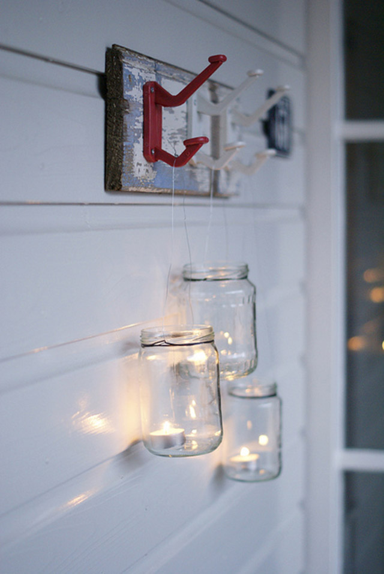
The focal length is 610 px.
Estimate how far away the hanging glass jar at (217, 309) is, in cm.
99.9
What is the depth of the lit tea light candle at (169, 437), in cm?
83.8
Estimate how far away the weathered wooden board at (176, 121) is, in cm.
84.0
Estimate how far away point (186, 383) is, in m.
0.865
